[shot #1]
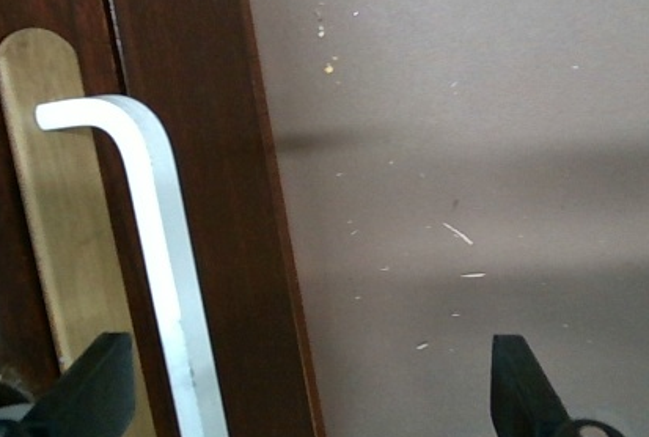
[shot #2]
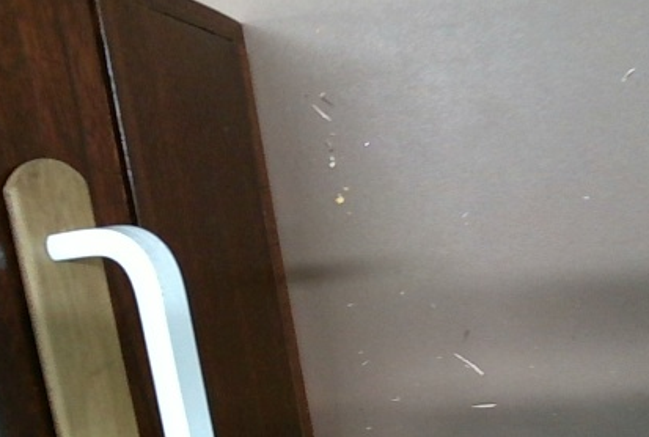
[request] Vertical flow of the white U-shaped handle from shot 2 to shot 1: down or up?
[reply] up
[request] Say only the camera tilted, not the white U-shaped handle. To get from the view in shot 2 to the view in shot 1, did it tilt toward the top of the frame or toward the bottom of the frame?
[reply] toward the bottom of the frame
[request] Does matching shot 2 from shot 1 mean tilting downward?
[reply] no
